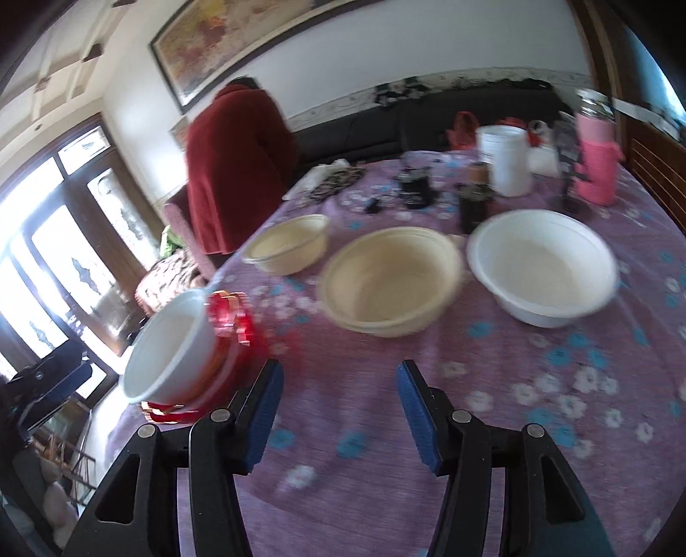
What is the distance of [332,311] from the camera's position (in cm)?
24.4

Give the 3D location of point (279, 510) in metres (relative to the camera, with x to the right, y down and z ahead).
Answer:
(-0.049, 0.178, 0.160)

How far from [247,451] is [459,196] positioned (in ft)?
1.127

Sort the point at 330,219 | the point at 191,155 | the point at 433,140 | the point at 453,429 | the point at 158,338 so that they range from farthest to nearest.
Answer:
the point at 433,140
the point at 191,155
the point at 330,219
the point at 158,338
the point at 453,429

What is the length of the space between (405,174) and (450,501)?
445 mm

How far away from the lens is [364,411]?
0.683 feet

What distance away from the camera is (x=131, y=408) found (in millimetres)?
301

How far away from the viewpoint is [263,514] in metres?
0.159

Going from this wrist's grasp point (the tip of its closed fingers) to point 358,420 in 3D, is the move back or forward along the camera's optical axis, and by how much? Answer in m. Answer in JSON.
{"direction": "forward", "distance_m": 0.074}

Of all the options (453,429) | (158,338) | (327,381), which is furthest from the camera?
(158,338)

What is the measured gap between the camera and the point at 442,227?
1.152 feet

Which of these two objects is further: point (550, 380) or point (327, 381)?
point (327, 381)

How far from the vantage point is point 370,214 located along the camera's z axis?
0.457m

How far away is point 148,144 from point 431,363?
3.359 metres

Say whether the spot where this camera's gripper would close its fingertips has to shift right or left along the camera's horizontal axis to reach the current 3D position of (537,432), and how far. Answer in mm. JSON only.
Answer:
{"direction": "right", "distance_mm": 63}

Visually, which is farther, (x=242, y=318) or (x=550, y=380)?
(x=242, y=318)

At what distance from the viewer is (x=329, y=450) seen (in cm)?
19.1

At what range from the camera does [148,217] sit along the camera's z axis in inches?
103.05

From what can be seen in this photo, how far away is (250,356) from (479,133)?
1.554 feet

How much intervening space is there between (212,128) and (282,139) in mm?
280

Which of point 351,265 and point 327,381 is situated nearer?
point 327,381

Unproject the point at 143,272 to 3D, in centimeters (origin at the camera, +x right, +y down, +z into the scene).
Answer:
(-240.9, -28.9, 259.6)

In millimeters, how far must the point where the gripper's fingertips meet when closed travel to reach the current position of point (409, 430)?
102

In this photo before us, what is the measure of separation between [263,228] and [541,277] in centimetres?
56.4

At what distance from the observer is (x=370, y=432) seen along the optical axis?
192 mm

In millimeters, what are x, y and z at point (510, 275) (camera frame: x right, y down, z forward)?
(179, -21, 231)

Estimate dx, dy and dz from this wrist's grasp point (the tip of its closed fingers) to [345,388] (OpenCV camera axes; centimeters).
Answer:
(0.5, 4.9, 10.2)
